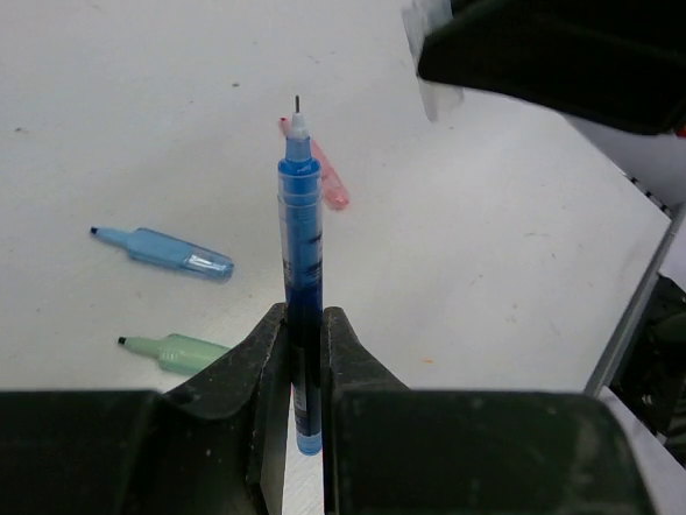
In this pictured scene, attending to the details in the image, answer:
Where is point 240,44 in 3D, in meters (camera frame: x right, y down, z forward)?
(-0.115, -0.239, 0.511)

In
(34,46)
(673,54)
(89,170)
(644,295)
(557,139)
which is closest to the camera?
(673,54)

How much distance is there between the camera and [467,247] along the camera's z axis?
19.71 inches

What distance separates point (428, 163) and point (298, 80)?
175 mm

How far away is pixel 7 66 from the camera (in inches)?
15.71

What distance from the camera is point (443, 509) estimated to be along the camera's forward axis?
3.0 centimetres

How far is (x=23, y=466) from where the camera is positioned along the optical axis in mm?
31

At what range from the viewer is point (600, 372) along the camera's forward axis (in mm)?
489

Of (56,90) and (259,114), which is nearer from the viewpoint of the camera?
(56,90)

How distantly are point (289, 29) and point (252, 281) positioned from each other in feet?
1.10

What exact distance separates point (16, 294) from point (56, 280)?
2.7 cm

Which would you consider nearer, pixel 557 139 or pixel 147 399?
pixel 147 399

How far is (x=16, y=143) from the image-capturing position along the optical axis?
0.37 metres

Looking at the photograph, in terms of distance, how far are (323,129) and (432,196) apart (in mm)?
141

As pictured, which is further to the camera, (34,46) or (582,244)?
(582,244)

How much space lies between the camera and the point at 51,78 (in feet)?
1.34

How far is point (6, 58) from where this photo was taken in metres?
0.40

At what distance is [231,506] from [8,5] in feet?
1.80

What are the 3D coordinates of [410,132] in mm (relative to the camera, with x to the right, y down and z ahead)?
(80, -148, 547)

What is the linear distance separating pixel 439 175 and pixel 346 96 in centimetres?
14.2

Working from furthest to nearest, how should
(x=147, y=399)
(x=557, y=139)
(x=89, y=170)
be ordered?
(x=557, y=139)
(x=89, y=170)
(x=147, y=399)

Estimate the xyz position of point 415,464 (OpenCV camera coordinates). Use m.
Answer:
(0.005, 0.014, 0.032)

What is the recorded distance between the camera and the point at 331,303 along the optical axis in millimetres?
414
